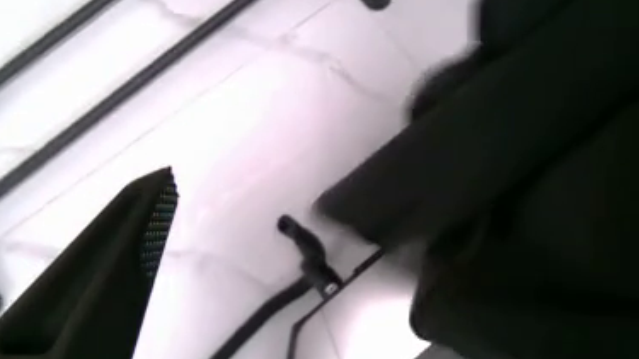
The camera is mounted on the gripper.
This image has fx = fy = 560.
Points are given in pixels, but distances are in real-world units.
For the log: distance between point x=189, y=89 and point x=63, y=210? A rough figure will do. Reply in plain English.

The direct distance between point x=189, y=89 and point x=63, y=210 works out to 25 cm.

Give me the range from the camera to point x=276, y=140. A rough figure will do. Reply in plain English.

In camera coordinates, point x=276, y=140 has a depth of 79 cm.

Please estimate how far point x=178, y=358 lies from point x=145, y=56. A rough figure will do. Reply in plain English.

As the crow flies, point x=178, y=358 to point x=145, y=56 is 44 cm.

